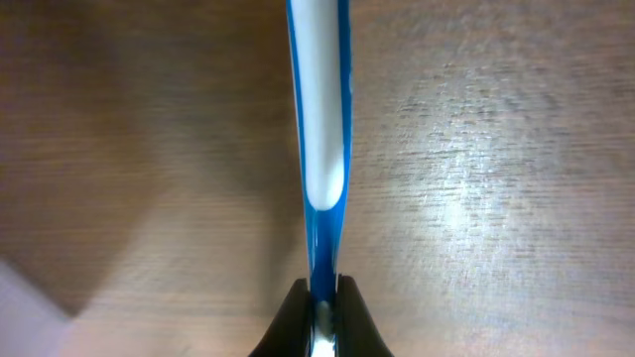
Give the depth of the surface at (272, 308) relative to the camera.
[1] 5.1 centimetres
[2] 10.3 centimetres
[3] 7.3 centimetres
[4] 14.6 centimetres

[4] 14.6 centimetres

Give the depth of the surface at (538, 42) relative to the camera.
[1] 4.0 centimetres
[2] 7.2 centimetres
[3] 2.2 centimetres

[2] 7.2 centimetres

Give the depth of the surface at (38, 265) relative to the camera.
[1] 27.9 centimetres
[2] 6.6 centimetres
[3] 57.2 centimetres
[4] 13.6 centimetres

[4] 13.6 centimetres

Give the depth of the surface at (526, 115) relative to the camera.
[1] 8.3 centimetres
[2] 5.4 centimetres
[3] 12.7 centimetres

[1] 8.3 centimetres

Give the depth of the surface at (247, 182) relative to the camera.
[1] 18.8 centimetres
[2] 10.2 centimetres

[2] 10.2 centimetres

